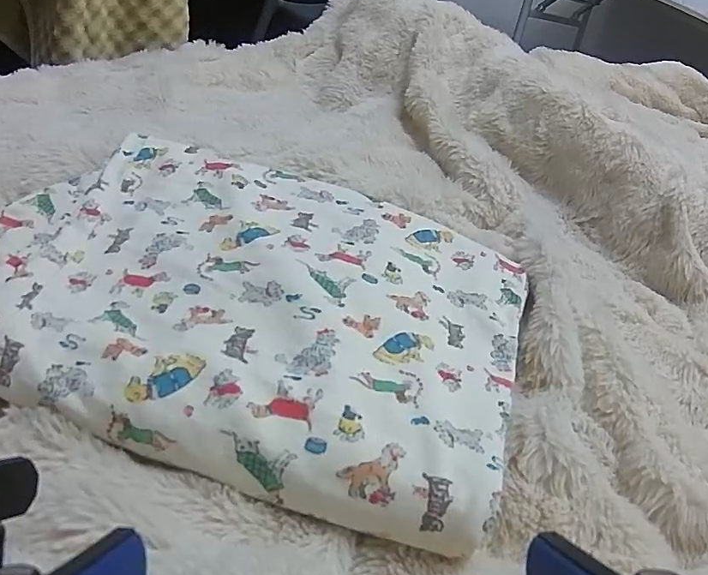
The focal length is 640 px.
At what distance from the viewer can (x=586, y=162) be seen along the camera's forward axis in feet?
1.721

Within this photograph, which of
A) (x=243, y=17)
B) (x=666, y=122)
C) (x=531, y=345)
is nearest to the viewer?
(x=531, y=345)

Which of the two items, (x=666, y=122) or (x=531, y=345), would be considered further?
(x=666, y=122)

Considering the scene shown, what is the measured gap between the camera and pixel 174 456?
0.238 metres

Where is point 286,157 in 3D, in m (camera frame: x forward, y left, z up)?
(0.471, 0.049, 0.098)

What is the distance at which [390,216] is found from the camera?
38.6 centimetres

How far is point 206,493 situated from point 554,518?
5.82 inches

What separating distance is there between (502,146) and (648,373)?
30.3 cm

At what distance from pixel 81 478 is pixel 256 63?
550 millimetres

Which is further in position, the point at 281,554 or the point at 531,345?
the point at 531,345

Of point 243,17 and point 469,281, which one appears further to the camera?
point 243,17

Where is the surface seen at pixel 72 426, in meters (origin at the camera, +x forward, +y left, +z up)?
(0.238, 0.115, -0.054)

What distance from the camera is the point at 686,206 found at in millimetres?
467

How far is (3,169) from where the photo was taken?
1.294 feet

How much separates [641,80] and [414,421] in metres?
1.010

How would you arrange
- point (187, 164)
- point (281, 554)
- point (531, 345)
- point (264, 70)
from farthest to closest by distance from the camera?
point (264, 70), point (187, 164), point (531, 345), point (281, 554)

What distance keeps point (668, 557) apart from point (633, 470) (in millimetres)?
53

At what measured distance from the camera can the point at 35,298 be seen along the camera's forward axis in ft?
0.924

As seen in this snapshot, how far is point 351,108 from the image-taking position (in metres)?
0.611

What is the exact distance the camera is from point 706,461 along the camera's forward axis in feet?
0.965

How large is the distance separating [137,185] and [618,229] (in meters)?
0.371

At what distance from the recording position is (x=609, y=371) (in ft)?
1.083

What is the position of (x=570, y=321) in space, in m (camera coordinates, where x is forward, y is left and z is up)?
(0.344, -0.121, -0.017)
